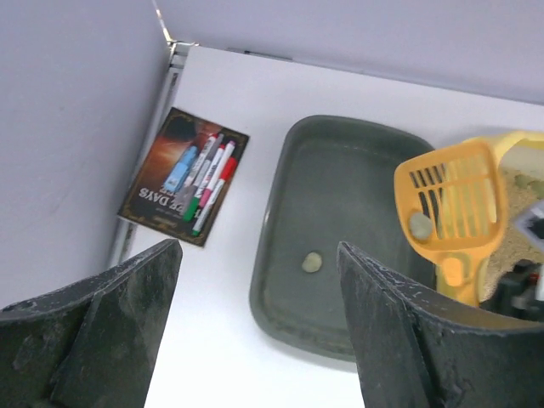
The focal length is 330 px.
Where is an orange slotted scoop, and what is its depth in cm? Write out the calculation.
Position in the image: (450, 193)
Endpoints: (437, 150), (478, 295)
Size in pixels = sqrt((478 - 437)^2 + (295 - 150)^2) = 151 px
Real size ≈ 15.2 cm
Depth = focal length * real size / size in pixels = 330 * 15.2 / 151 = 33.2 cm
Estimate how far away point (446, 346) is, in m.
0.076
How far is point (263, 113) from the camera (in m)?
0.605
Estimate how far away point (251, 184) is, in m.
0.566
